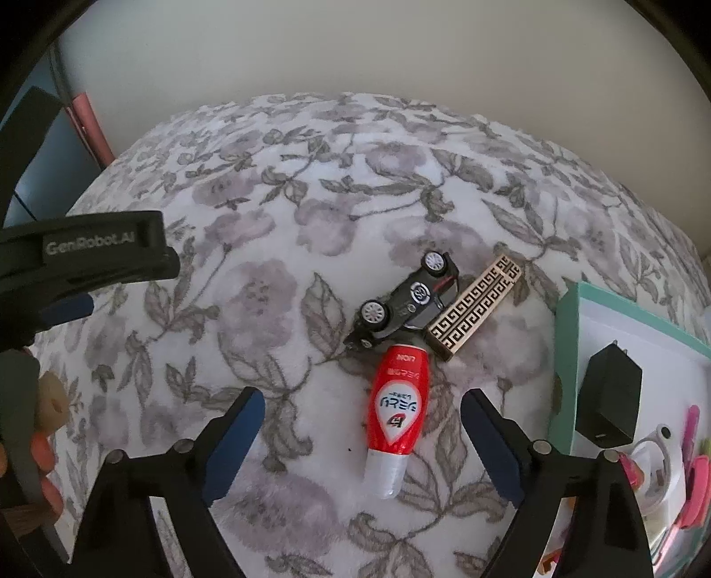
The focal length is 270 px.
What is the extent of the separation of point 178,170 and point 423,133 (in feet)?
1.056

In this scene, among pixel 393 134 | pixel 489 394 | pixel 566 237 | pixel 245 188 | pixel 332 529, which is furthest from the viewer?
pixel 393 134

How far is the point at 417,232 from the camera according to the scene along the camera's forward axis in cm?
18.7

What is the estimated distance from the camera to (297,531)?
0.350 feet

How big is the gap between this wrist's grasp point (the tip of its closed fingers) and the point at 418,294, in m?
0.053

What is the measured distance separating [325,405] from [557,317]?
0.156 m

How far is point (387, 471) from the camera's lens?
11.0cm

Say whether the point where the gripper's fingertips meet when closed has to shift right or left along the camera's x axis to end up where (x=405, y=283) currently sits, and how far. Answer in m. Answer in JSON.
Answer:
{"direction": "right", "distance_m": 0.022}

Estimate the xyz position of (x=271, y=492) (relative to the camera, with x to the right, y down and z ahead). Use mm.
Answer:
(-47, 95, 117)

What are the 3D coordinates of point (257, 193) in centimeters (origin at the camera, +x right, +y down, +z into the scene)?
(-9.4, -11.0, 22.1)

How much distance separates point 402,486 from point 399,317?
0.086 meters

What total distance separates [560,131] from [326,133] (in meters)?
0.351

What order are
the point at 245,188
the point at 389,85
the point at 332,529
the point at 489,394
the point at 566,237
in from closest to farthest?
the point at 332,529
the point at 489,394
the point at 566,237
the point at 245,188
the point at 389,85

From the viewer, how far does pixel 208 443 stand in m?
0.065

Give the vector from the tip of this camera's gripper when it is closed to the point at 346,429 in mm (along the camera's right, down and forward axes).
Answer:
(-8, 23, 3)

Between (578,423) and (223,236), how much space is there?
28.2 centimetres

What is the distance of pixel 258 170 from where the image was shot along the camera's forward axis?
0.739 feet

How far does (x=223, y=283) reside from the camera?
178 millimetres

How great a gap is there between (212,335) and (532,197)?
0.278m

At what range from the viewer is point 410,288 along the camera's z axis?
132 mm

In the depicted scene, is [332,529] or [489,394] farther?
[489,394]

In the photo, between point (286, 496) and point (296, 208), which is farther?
point (296, 208)

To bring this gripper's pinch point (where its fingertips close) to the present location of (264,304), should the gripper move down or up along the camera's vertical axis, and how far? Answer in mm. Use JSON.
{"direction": "up", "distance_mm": 42}

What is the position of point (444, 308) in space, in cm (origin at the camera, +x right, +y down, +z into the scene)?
(4.4, -0.2, 14.1)

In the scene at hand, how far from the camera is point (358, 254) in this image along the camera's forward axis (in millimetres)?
180

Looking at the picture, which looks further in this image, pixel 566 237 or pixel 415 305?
pixel 566 237

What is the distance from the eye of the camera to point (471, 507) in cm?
10.8
